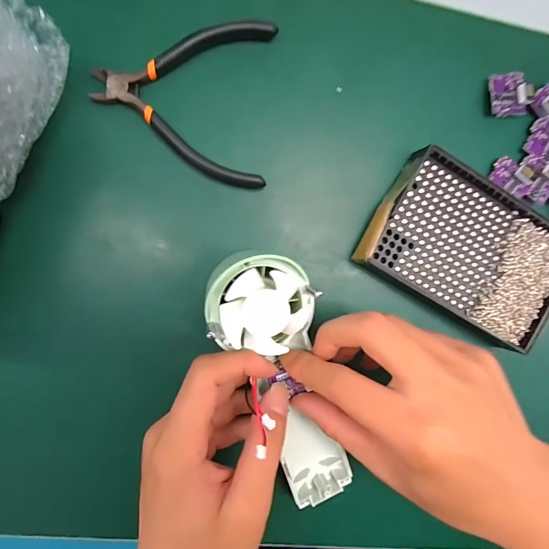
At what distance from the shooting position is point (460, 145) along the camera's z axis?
0.26m

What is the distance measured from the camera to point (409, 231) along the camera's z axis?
23.2 cm

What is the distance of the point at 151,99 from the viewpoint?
218 millimetres

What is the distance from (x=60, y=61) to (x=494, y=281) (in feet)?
0.99

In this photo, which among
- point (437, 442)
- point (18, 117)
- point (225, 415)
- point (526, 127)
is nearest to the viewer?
point (437, 442)

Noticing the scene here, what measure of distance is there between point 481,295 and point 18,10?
1.010ft

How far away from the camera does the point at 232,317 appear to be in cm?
18.3

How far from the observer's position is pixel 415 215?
9.13 inches

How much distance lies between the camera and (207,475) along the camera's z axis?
0.552 feet

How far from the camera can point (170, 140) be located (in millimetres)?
214

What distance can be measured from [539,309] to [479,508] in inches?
5.87

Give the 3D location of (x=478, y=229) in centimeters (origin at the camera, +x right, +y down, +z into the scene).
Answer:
(14.4, -3.1, 23.8)

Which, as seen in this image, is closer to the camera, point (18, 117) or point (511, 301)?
point (18, 117)

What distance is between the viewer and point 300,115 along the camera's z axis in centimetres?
26.5

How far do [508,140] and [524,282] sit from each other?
106 millimetres

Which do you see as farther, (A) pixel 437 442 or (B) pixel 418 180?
(B) pixel 418 180

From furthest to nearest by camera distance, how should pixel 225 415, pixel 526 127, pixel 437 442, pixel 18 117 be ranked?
1. pixel 526 127
2. pixel 225 415
3. pixel 18 117
4. pixel 437 442

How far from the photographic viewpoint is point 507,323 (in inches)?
9.45

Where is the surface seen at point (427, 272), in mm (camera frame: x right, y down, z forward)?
(107, -1, 235)

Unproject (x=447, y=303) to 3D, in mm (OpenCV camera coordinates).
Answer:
(122, 20, 238)

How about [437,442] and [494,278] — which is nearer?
[437,442]

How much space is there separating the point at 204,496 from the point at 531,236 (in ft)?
0.87
